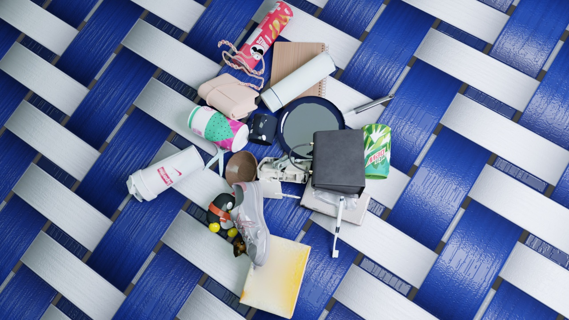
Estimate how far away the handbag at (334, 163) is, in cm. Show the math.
Edge pixels: (344, 129), (344, 196)
Real span ≈ 18.1 cm
Span in pixels = 196 - 129 = 67 px
Focal length ≈ 410 px
Distance = focal length × real span / span in pixels = 410 × 18.1 / 67 = 110.8 cm
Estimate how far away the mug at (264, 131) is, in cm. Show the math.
Edge pixels: (265, 114), (260, 144)
Real span ≈ 9.0 cm
Span in pixels = √((265 - 260)² + (144 - 114)²) = 30 px
Distance = focal length × real span / span in pixels = 410 × 9.0 / 30 = 123.0 cm
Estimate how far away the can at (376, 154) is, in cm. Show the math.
Edge pixels: (376, 123), (376, 179)
Real span ≈ 15.6 cm
Span in pixels = 179 - 123 = 56 px
Distance = focal length × real span / span in pixels = 410 × 15.6 / 56 = 114.2 cm
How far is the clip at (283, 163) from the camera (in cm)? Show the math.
Edge pixels: (273, 168), (293, 157)
Real span ≈ 6.4 cm
Span in pixels = √((293 - 273)² + (168 - 157)²) = 23 px
Distance = focal length × real span / span in pixels = 410 × 6.4 / 23 = 114.1 cm
